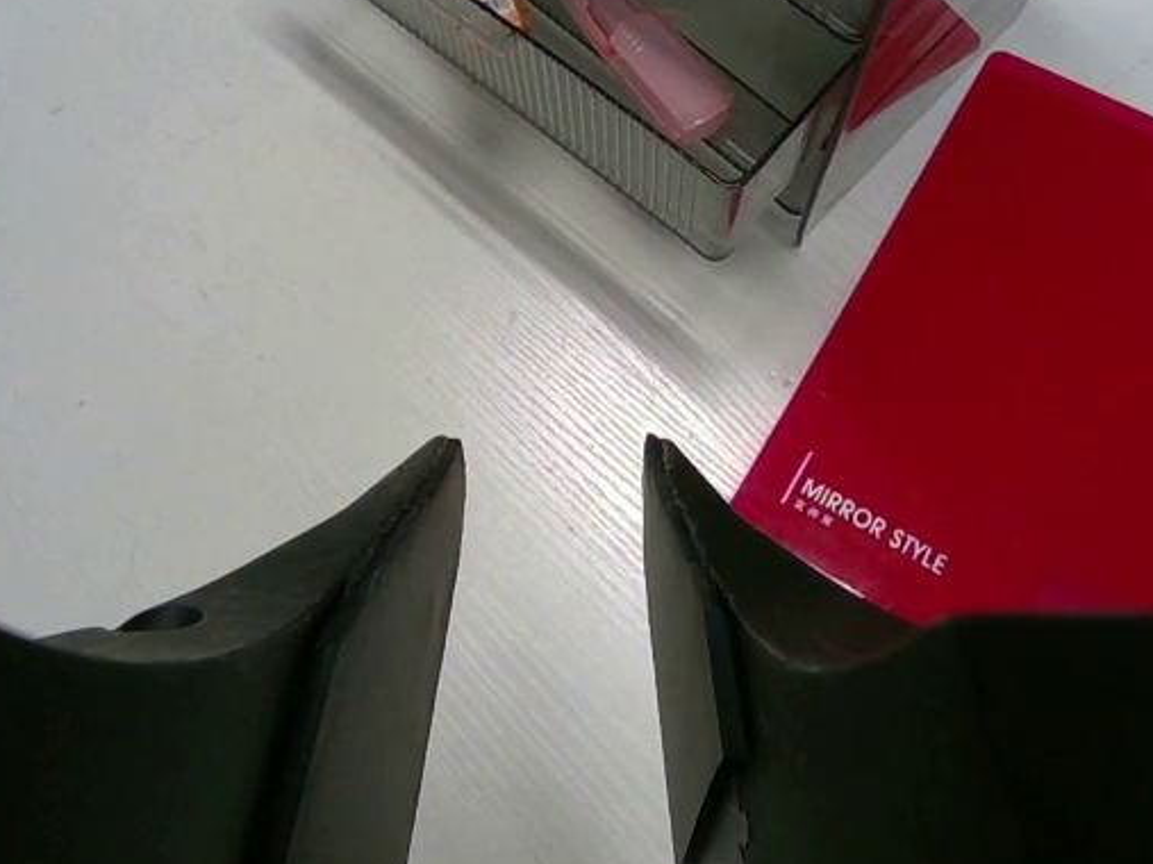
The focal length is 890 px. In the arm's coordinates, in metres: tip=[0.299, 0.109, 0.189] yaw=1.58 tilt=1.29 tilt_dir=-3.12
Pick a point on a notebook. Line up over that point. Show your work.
Notebook: pixel (1067, 326)
Going straight down, the gripper lands at: (589, 603)
Offset right in the picture: about 0.180 m
Offset up in the picture: about 0.099 m
Picture right, in the arm's axes = (cos(yaw), sin(yaw)) = (cos(1.58), sin(1.58)) = (-0.009, 1.000)
Picture up, in the arm's axes = (-sin(yaw), cos(yaw)) = (-1.000, -0.009)
Move = offset right * picture right + offset up * picture up = 0.180 * (-0.009, 1.000) + 0.099 * (-1.000, -0.009) = (-0.101, 0.179) m
Target = tip + move = (0.299, 0.109) + (-0.101, 0.179) = (0.198, 0.288) m
Length of the move = sqrt((-0.101)^2 + 0.179^2) = 0.206 m
Lined up before moving (within 0.02 m)? 0.206 >= 0.02, so no
